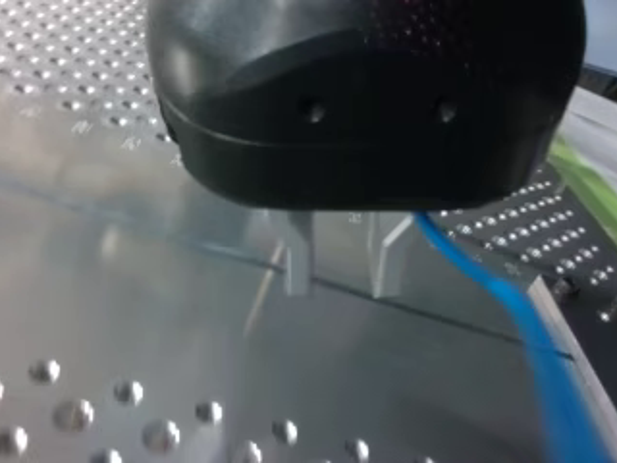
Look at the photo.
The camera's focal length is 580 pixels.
**Which is further into the scene, the spot at pixel (519, 433) or the spot at pixel (616, 394)?**
The spot at pixel (616, 394).

**I'm checking: the spot at pixel (251, 298) further than 0.4 meters from the camera? (yes/no)**
No.

**Between the spot at pixel (240, 377) and the spot at pixel (322, 303), which is further from where the shot was taken?**
The spot at pixel (322, 303).

**Give me the range from the camera to the spot at pixel (590, 184). A rough figure will do.**
Around 0.44 meters.

**From this vantage point, how far off is the spot at pixel (51, 409)? A rough figure will do.**
Around 0.13 meters.

**What is the distance between the spot at pixel (590, 184) and the spot at pixel (240, 377), measured point to point? A rough figure will do.**
Around 0.37 meters.

